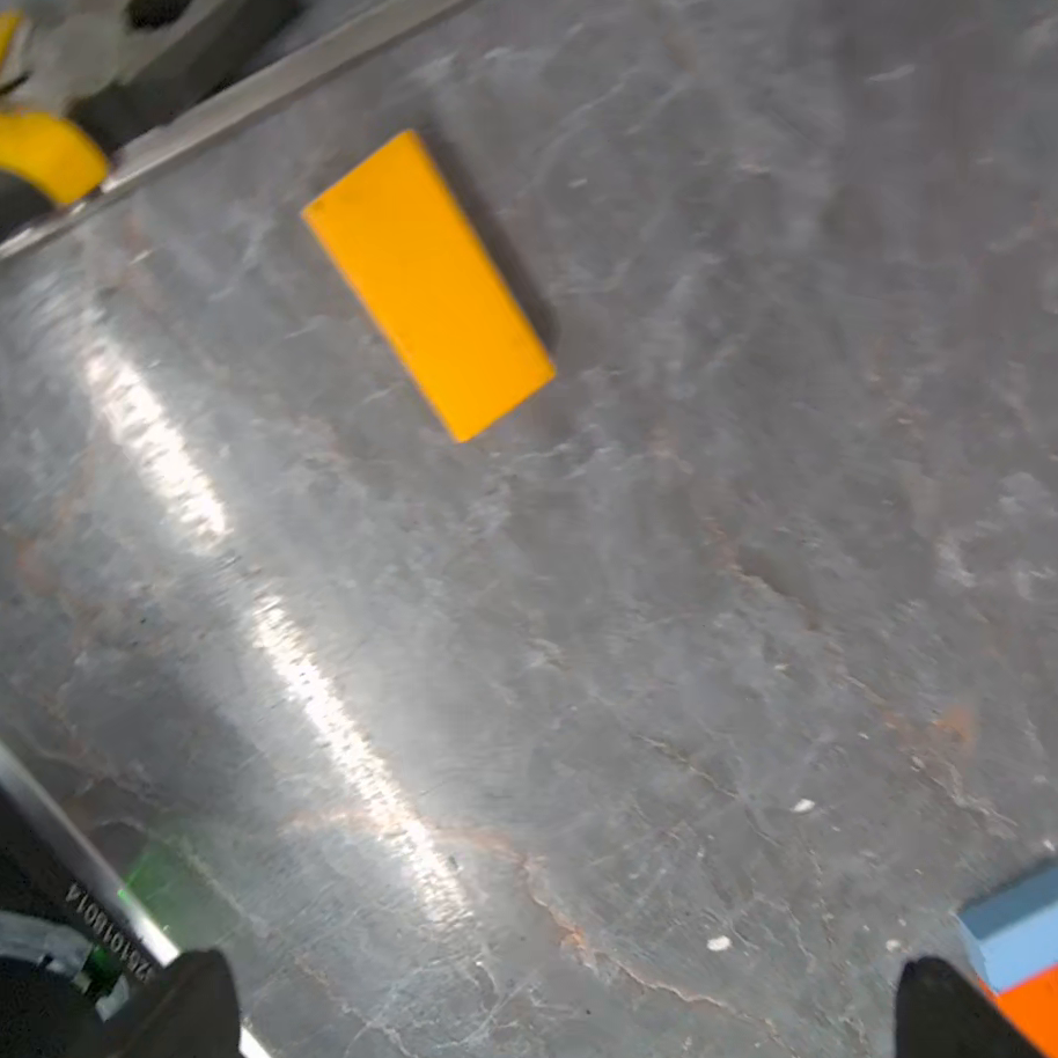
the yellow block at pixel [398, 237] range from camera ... 0.175 m.
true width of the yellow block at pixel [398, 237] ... 0.030 m.
